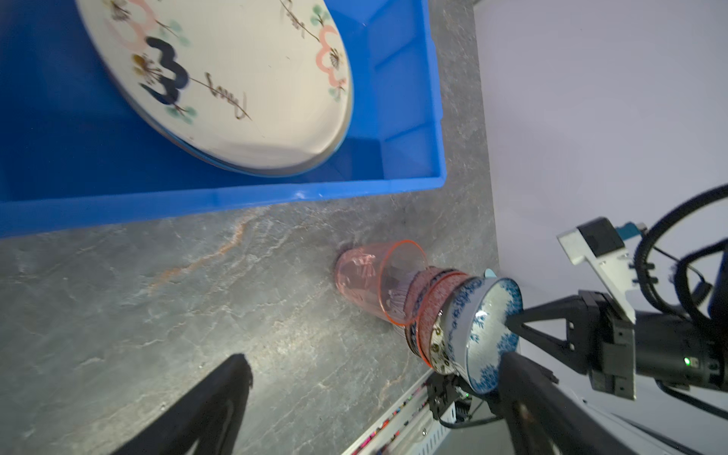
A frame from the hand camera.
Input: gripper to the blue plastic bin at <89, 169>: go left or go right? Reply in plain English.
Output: With the gripper as reference, the blue plastic bin at <89, 169> sits to the left.
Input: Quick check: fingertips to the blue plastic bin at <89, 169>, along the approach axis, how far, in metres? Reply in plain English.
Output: The gripper's remaining advance to be level with the blue plastic bin at <89, 169> is 0.117 m.
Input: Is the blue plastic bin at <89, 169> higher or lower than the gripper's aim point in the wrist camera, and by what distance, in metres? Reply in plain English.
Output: For the arm to point straight at the blue plastic bin at <89, 169>, its up/down shift in the gripper's own frame is 0.039 m up.
